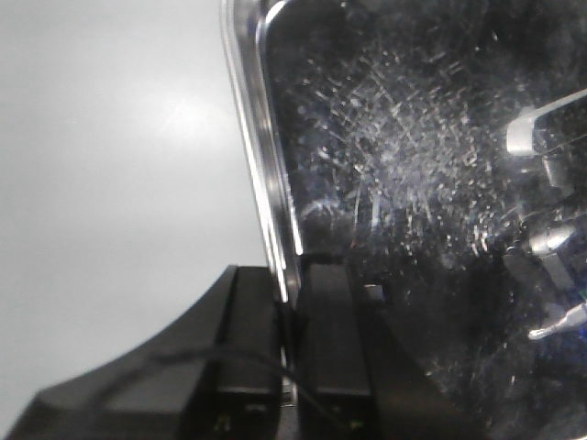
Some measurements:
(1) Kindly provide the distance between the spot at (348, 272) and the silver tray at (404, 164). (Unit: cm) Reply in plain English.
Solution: Straight-line distance, the spot at (348, 272) to the silver tray at (404, 164): 6.9 cm.
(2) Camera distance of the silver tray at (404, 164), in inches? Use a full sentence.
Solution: Looking through the camera, the silver tray at (404, 164) is about 6.7 in away.
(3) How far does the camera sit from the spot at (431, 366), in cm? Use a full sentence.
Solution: The range from the camera to the spot at (431, 366) is 17.4 cm.
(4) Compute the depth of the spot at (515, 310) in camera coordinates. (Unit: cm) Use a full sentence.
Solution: From where the picture was taken, the spot at (515, 310) is about 17.6 cm away.
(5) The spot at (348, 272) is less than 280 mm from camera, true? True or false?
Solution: True
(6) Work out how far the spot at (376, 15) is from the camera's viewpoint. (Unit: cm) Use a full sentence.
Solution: The range from the camera to the spot at (376, 15) is 16.1 cm.
